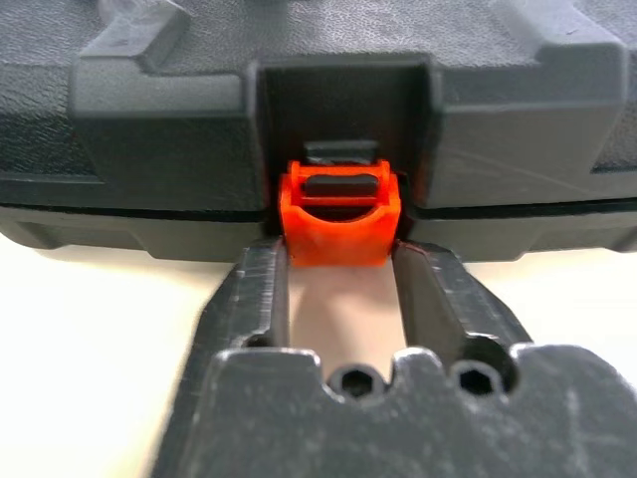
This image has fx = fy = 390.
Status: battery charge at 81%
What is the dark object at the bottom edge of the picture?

A robot gripper

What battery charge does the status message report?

81%

What's the distance between point (61, 372) and point (128, 44) in inches? No need to be exact.

3 inches

depth from camera for point (128, 44)
(in inches) No need to be exact.

3 inches

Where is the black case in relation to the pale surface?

The black case is resting on the pale surface.

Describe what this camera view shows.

A black plastic case with a textured surface lies across the top of the view, with a bright orange latch at the middle of its front. Dark gripper jaws reach toward the latch from the bottom of the picture. The surface underneath is pale and brightly lit.

Find out if the small orange latch near (340, 224) is farther than 2 inches from the camera

yes

I'd like the distance from the camera to point (178, 101). (in inches) No need to be exact.

3 inches

